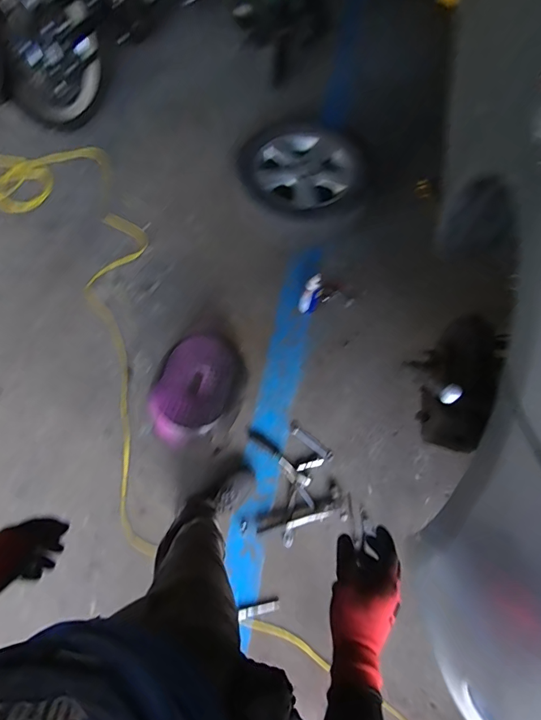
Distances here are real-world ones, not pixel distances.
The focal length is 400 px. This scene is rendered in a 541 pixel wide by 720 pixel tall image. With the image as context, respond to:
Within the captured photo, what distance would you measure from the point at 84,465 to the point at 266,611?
0.721m

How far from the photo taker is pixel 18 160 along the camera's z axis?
1760 millimetres

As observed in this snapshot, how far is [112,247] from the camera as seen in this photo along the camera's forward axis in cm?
161.8

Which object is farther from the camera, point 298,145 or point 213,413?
point 298,145

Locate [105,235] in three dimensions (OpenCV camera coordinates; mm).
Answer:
(-676, -512, 1643)

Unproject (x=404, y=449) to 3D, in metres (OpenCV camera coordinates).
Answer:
(0.457, 0.306, 1.368)

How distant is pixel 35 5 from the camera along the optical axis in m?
1.560

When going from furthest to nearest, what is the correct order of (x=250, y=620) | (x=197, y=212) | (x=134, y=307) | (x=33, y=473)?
(x=197, y=212) → (x=134, y=307) → (x=33, y=473) → (x=250, y=620)

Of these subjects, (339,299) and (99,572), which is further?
(339,299)

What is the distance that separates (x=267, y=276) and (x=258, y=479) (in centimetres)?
77.3

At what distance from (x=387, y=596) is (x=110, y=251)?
5.097 feet

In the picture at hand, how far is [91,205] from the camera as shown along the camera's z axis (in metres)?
1.699

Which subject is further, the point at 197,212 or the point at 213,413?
the point at 197,212

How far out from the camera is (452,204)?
87.1 cm

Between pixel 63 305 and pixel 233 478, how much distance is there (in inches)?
36.88

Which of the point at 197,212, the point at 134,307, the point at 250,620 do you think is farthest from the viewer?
the point at 197,212

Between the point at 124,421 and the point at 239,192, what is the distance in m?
1.018

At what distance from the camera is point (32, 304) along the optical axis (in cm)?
153.3

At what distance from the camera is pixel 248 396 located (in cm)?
139.9

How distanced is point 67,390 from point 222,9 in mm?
1824

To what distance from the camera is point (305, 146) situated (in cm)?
167.1

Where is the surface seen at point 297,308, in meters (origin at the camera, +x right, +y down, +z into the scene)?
(0.104, -0.193, 1.513)

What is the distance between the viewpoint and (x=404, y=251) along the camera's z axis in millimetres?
1462
